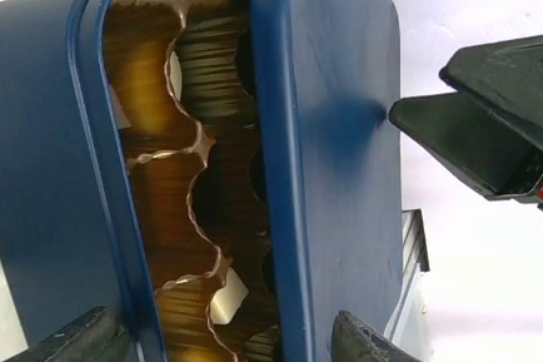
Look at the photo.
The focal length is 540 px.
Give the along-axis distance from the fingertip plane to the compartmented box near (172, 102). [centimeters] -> 6.6 centimeters
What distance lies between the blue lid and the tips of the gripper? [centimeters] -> 12.1 centimeters
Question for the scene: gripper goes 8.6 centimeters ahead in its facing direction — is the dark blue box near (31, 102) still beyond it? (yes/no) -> no
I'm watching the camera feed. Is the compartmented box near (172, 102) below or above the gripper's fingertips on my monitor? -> above
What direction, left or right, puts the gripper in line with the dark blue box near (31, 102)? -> left
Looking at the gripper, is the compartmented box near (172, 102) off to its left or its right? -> left
